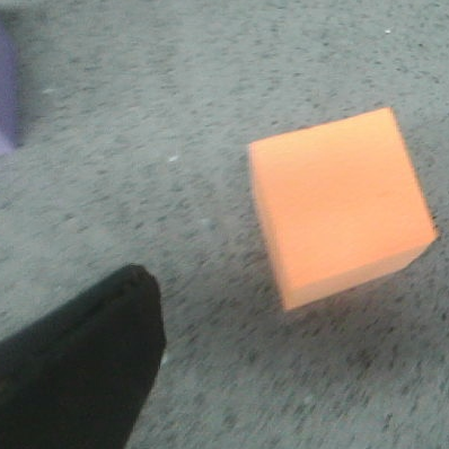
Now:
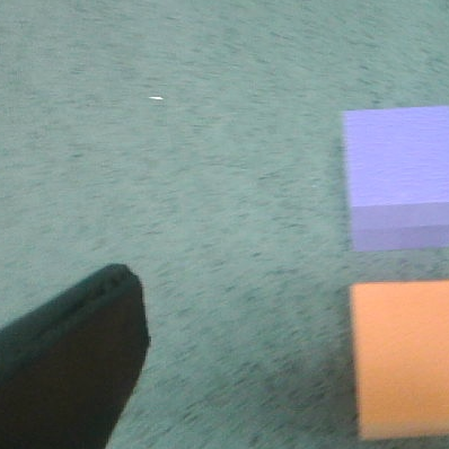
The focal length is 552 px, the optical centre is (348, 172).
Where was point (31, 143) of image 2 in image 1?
out of view
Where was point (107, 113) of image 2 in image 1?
out of view
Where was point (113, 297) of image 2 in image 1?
on the gripper
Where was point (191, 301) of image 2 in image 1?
out of view
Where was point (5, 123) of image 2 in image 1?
out of view
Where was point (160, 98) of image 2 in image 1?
out of view
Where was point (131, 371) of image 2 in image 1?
on the gripper
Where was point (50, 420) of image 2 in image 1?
on the gripper
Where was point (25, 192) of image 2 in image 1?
out of view
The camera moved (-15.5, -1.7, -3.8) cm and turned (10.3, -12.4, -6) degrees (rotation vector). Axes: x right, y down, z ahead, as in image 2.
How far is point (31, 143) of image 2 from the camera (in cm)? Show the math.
Match in image 1: out of view, so can't triangulate
Depth by eye ~ 36.4 cm
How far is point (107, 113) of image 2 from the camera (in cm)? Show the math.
Match in image 1: out of view, so can't triangulate
Depth by eye ~ 37.6 cm
